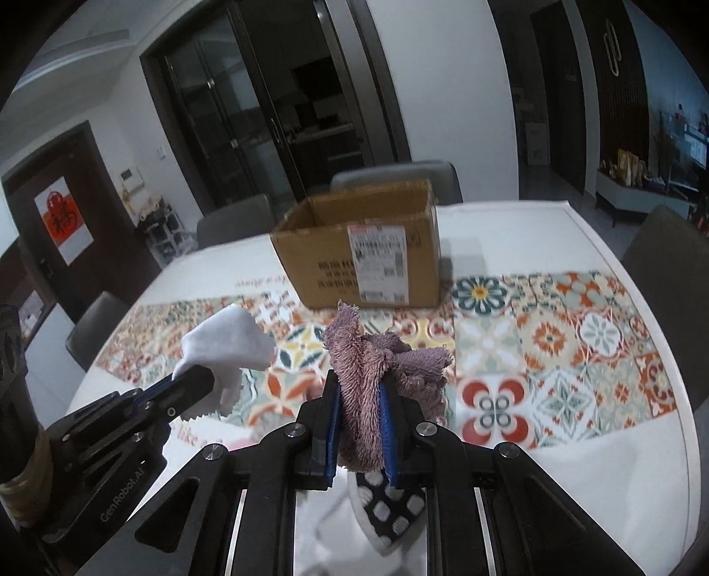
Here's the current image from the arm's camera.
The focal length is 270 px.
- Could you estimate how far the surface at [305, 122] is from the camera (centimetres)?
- Approx. 309 cm
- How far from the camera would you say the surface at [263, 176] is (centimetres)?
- Approx. 161 cm
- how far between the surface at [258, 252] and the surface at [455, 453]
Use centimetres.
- Approx. 75 cm
